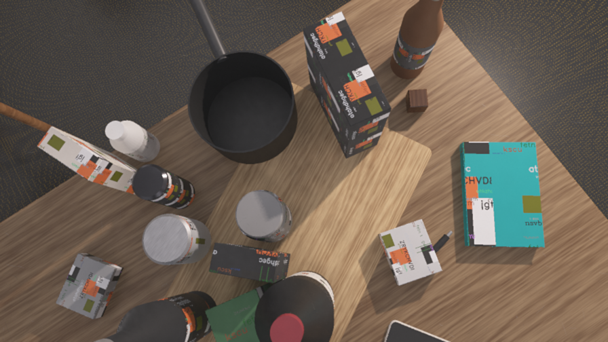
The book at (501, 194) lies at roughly 683 mm from the camera.
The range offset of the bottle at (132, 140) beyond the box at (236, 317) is 107 mm.
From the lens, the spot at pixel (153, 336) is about 481 mm away.
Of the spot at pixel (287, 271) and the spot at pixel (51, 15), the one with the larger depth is the spot at pixel (51, 15).
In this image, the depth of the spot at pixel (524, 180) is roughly 684 mm.
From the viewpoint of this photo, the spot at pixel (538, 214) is 673 mm away.
